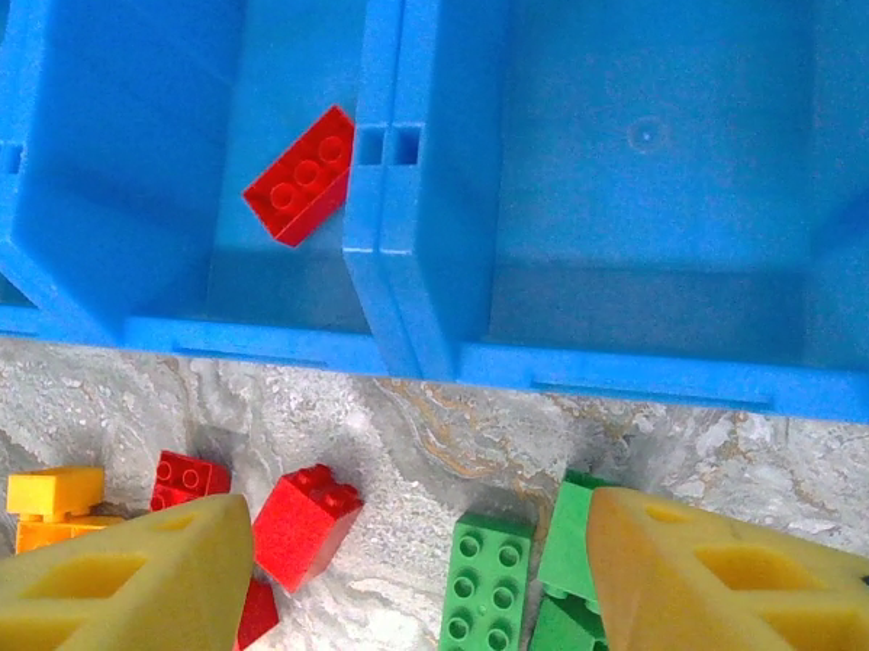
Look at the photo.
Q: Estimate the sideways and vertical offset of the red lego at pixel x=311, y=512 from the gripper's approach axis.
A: 0.044m left, 0.111m down
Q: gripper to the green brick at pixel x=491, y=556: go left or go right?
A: right
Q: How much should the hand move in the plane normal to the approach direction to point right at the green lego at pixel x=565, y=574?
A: 0.055m right, 0.107m down
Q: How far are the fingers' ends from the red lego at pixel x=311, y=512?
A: 0.162m
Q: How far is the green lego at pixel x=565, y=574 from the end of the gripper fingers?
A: 0.141m
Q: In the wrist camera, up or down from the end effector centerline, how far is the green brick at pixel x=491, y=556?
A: 0.117m down
